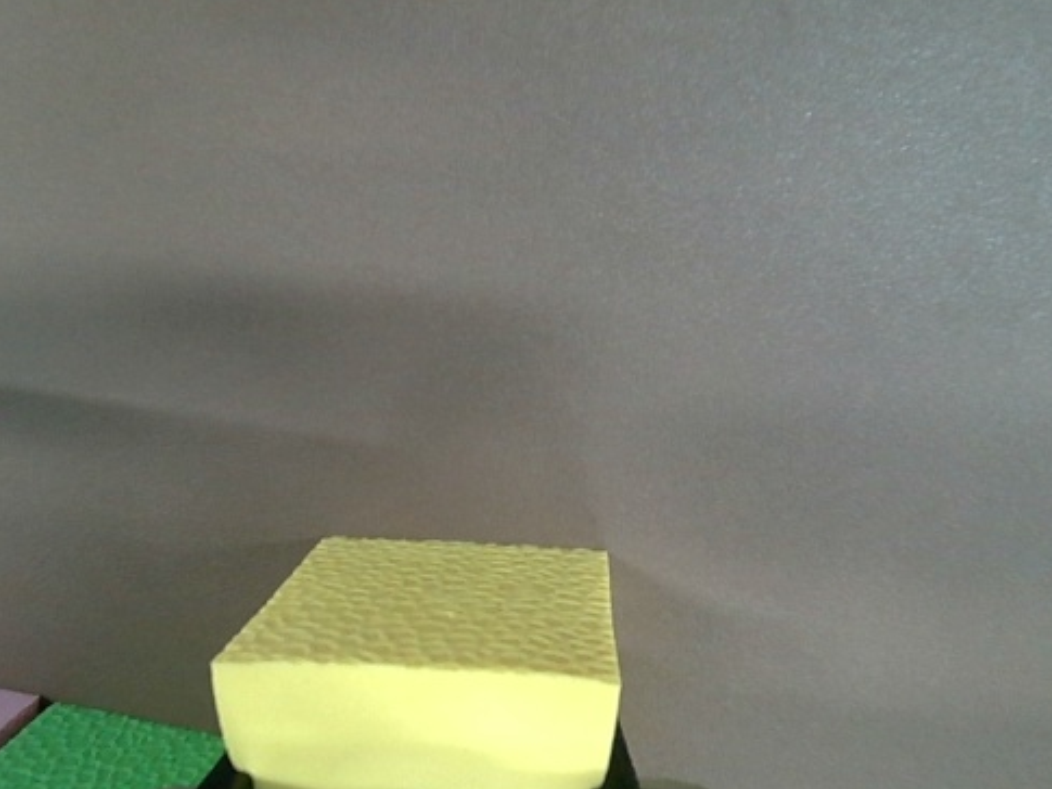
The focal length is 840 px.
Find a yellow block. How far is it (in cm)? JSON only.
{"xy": [419, 696], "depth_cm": 11.9}
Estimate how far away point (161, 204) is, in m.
0.17
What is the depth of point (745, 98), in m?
0.15
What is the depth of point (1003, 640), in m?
0.17
